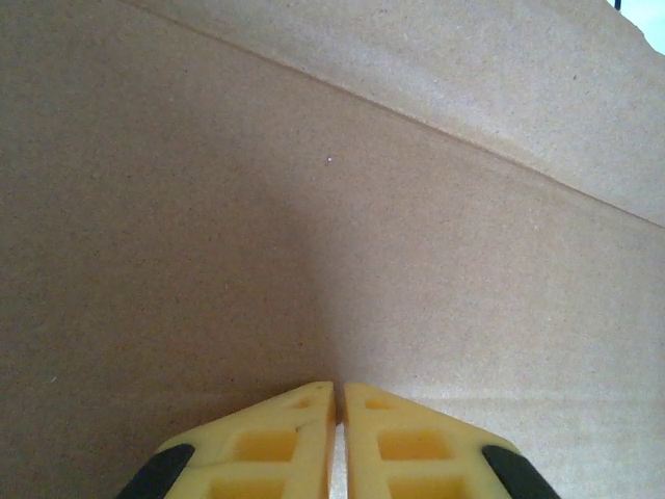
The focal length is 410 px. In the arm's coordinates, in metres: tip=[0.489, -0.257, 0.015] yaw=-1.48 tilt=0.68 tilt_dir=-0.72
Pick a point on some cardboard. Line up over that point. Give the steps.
Cardboard: pixel (232, 233)
Where the gripper would land: (328, 396)
Offset right in the picture: about -0.023 m
Offset up in the picture: about 0.037 m
Picture right, in the arm's axes = (cos(yaw), sin(yaw)) = (cos(-1.48), sin(-1.48)) = (0.091, -0.996)
Picture up, in the arm's axes = (-sin(yaw), cos(yaw)) = (0.996, 0.091)
Move = offset right * picture right + offset up * picture up = -0.023 * (0.091, -0.996) + 0.037 * (0.996, 0.091) = (0.035, 0.026) m
New position = tip + move = (0.489, -0.257) + (0.035, 0.026) = (0.524, -0.231) m
Distance to move = sqrt(0.035^2 + 0.026^2) = 0.044 m
Lined up before the move (within 0.02 m)? 0.044 >= 0.02, so no
